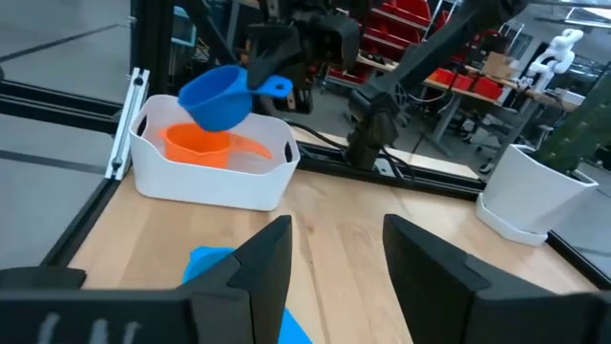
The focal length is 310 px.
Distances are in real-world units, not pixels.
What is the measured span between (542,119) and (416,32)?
1.718m

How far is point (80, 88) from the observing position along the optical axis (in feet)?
7.454

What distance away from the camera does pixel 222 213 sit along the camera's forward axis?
1.224 ft

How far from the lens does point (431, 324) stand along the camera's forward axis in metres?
0.073

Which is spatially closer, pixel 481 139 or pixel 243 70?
pixel 243 70

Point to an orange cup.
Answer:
(196, 143)

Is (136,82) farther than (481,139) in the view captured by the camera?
No

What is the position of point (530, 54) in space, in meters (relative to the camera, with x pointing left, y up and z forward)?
(-2.551, 1.359, 3.493)

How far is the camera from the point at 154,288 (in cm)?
26.6

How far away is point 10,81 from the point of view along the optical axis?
0.452 m

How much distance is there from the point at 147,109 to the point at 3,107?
0.209 m

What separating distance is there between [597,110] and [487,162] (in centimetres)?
348.6

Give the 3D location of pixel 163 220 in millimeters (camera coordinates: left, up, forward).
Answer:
(157, -51, 335)

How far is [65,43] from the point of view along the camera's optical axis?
2.911 metres

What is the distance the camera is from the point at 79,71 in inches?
99.20

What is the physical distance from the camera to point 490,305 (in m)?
0.052

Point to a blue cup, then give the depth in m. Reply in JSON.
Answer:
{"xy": [219, 97], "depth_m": 0.303}

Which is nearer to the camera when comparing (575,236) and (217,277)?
(217,277)

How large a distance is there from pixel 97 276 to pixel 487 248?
0.518m
